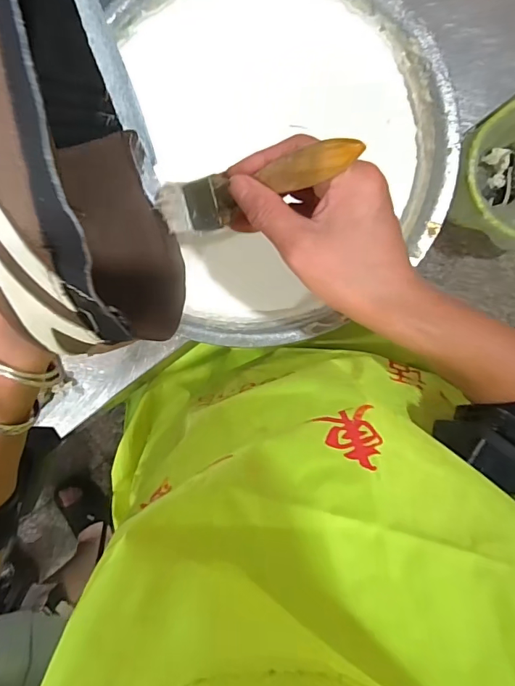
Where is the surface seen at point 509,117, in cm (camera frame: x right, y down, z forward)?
(45.7, -42.5, 83.8)

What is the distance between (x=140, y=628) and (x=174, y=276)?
20.8 centimetres

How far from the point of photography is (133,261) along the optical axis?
0.321 metres

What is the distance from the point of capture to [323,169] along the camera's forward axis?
0.731 ft

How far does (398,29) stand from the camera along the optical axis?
0.346 m

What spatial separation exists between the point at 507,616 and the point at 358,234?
156 millimetres

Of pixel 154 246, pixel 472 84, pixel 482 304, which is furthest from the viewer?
pixel 482 304

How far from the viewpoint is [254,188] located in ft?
0.803

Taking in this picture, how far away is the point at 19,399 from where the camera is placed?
0.903ft

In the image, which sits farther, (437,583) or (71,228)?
(437,583)

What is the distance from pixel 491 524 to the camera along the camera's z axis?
0.677ft

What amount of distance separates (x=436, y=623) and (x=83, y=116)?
0.301 m

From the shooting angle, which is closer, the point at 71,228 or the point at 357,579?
the point at 71,228

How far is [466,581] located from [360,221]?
0.495 feet

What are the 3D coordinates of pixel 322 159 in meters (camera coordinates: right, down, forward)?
(0.032, -0.095, 0.221)

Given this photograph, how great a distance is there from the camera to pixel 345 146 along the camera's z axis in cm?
21.3

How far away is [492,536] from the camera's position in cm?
20.1

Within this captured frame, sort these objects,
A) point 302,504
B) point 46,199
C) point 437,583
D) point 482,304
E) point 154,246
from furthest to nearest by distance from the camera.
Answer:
point 482,304 > point 154,246 > point 302,504 > point 437,583 > point 46,199

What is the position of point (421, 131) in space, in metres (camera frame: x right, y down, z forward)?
(0.135, -0.180, 0.372)

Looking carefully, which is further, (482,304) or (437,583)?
(482,304)

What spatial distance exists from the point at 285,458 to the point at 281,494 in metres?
0.020

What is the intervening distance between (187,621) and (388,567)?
7.9 centimetres

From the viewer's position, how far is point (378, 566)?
18.5cm
